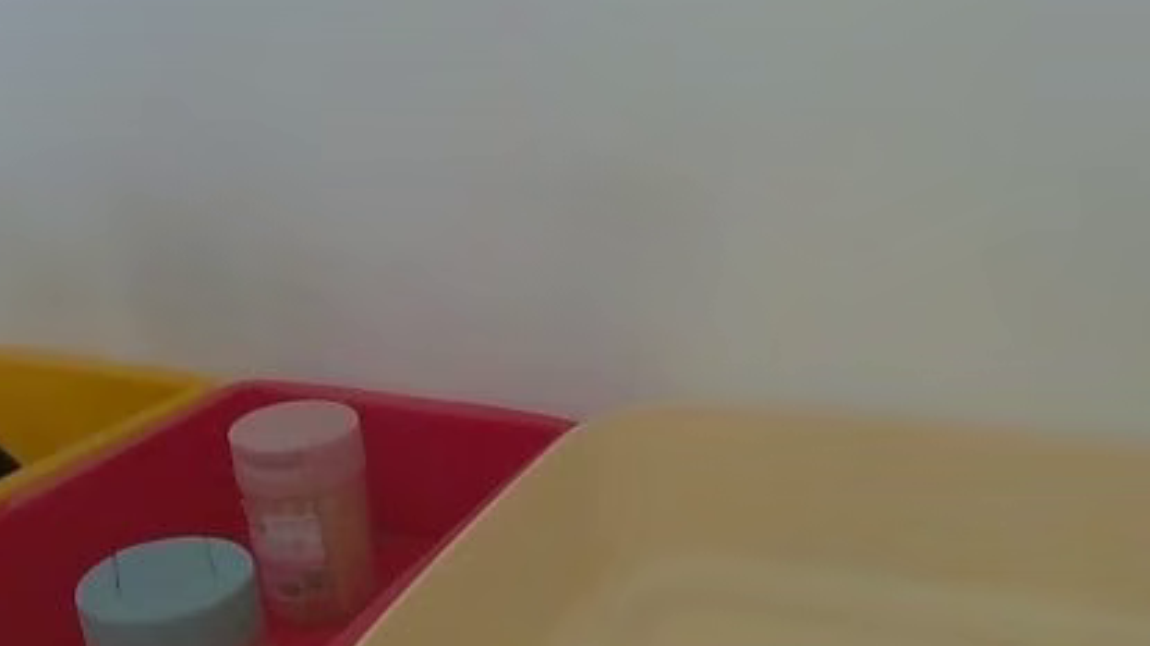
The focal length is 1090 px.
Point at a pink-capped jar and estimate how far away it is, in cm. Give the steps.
Pixel: (297, 450)
Endpoints: (289, 402), (326, 623)
Apparent span = sqrt((326 - 289)**2 + (623 - 402)**2) = 224 px
Physical span ~ 9.0 cm
Depth = focal length * physical span / apparent span = 1090 * 9.0 / 224 = 43.8 cm
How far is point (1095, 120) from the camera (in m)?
0.385
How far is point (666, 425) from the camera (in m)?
0.460
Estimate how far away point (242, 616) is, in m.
0.319
